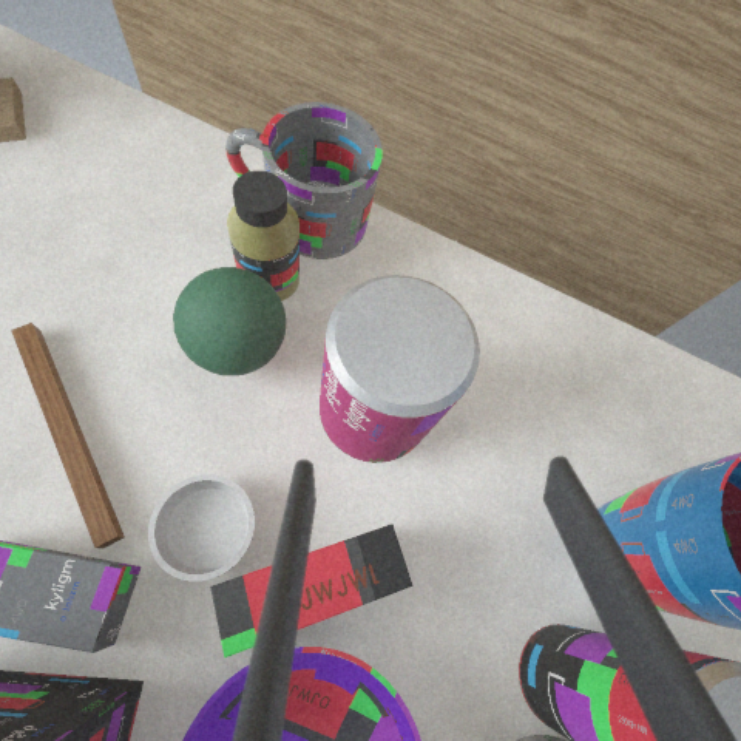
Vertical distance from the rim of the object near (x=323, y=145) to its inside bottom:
66 mm
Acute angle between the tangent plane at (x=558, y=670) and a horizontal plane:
90°
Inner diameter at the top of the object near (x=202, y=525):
50 mm
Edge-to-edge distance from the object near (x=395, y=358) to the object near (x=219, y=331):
32 mm
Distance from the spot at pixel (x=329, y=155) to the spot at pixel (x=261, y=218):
122 mm
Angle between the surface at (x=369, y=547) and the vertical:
90°
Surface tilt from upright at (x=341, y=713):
50°
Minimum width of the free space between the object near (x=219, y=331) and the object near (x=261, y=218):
3 mm
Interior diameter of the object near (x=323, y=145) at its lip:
69 mm
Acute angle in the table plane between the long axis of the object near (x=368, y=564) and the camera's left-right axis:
18°
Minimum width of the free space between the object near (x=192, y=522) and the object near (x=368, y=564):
4 mm
